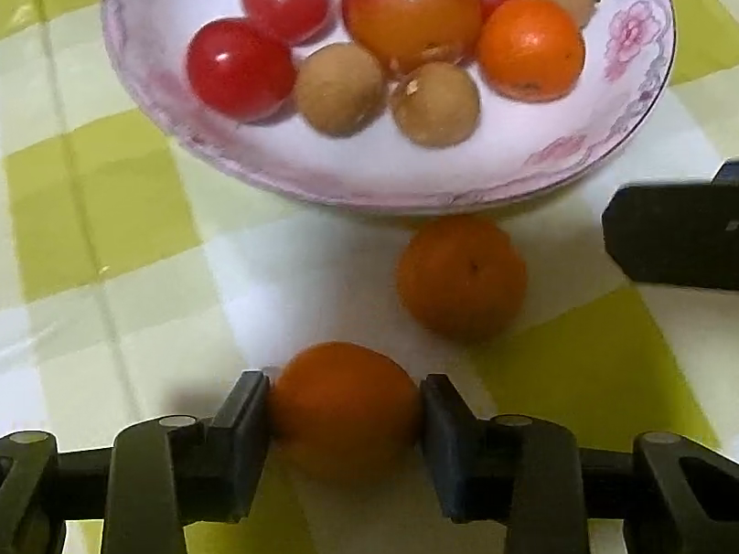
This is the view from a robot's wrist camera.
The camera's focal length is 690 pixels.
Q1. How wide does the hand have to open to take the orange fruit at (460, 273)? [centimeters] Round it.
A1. About 3 centimeters, judging by the image.

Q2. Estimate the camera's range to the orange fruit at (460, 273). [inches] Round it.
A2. Maybe 6 inches.

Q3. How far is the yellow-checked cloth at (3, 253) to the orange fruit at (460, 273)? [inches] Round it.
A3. Around 5 inches.

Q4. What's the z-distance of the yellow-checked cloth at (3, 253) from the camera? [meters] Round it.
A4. Estimated at 0.19 meters.

